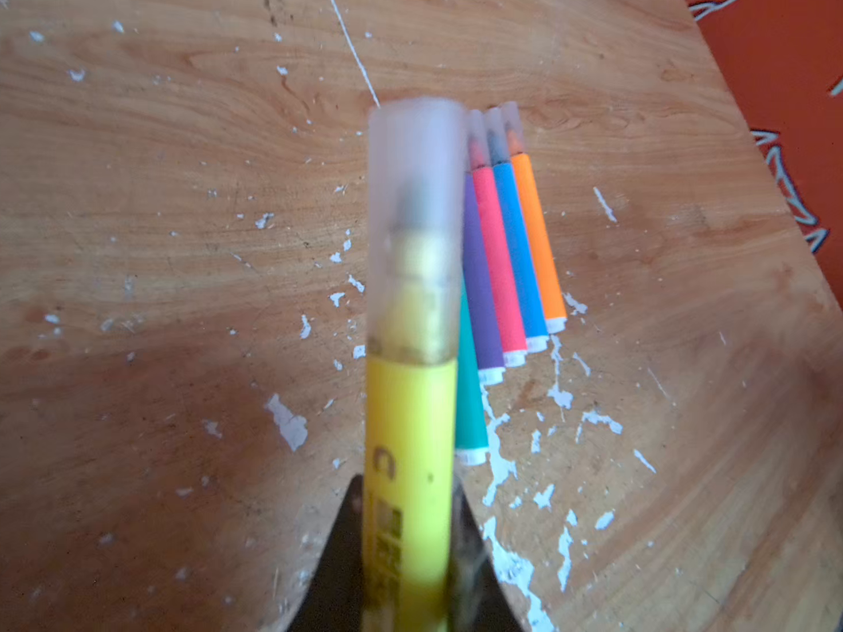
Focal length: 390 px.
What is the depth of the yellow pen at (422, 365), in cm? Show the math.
Physical span: about 1.4 cm
Edges: (366, 364), (456, 366)
Apparent span = sqrt((456 - 366)^2 + (366 - 364)^2) = 90 px
Depth = focal length * physical span / apparent span = 390 * 1.4 / 90 = 6.1 cm
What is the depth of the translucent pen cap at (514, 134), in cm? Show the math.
Physical span: about 3.3 cm
Edges: (508, 102), (518, 154)
Apparent span = sqrt((518 - 508)^2 + (154 - 102)^2) = 53 px
Depth = focal length * physical span / apparent span = 390 * 3.3 / 53 = 24.3 cm
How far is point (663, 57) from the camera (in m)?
0.421
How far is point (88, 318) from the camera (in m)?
0.121
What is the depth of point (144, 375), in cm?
12.4
